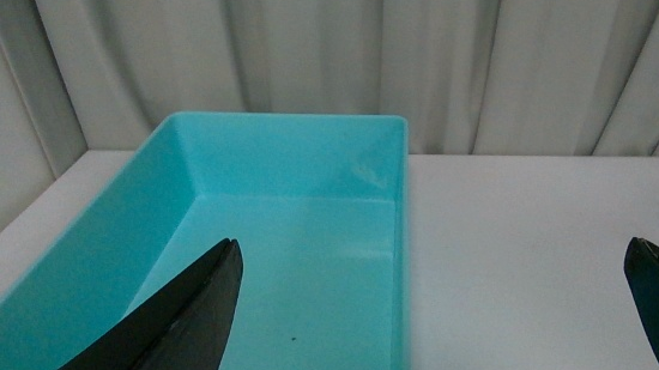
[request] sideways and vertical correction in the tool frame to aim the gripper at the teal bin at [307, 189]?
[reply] 9.1 cm to the left; 23.8 cm down
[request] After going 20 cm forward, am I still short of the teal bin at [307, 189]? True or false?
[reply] true
